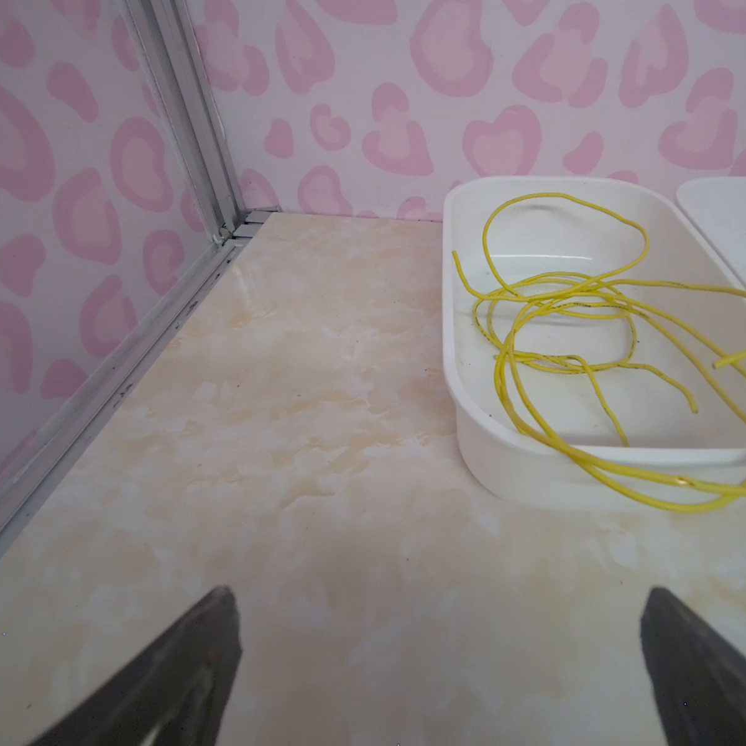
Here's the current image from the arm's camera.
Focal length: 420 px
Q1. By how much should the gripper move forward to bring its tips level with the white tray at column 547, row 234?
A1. Something like 11.4 inches.

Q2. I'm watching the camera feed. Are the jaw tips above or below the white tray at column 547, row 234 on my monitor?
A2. The jaw tips appear below the white tray at column 547, row 234 in the photo.

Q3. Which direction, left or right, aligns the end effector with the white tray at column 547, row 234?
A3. Right, judging by the image.

